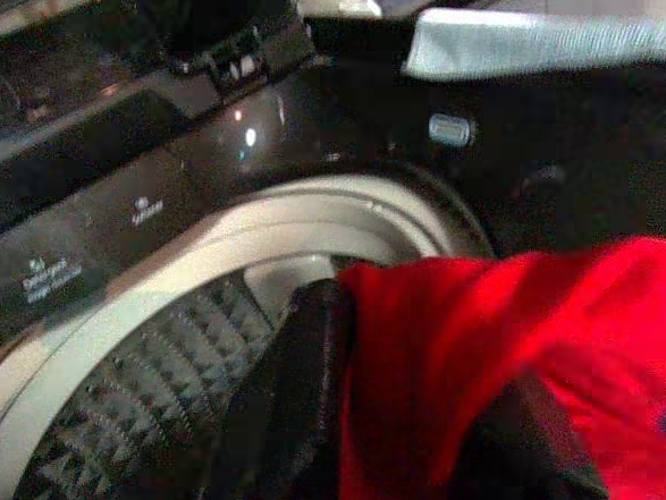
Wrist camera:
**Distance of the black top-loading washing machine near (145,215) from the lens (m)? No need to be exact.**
0.38

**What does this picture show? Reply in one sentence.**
A dark gripper is at the open drum of a black top-loading washing machine, with bright red fabric beside it.

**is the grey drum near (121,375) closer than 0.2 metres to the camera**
no

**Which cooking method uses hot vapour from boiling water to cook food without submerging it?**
Steaming

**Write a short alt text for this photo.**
Red fabric at an open washing machine

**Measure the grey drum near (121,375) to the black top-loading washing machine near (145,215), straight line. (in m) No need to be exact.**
0.19

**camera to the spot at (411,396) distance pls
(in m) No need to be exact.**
0.07

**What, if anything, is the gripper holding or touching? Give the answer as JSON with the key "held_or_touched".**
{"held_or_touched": "red fabric"}

